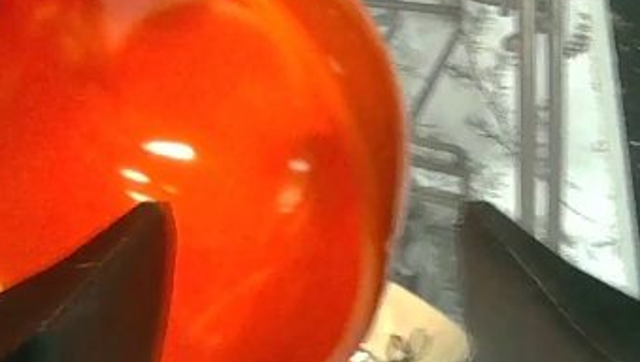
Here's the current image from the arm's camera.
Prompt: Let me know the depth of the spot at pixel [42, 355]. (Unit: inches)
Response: 3 inches

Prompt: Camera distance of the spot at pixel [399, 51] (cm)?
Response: 34 centimeters

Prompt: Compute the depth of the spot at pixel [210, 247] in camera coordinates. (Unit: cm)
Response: 19 centimeters

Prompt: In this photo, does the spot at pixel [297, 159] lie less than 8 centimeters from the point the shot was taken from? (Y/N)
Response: N

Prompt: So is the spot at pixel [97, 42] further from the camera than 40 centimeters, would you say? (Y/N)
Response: N

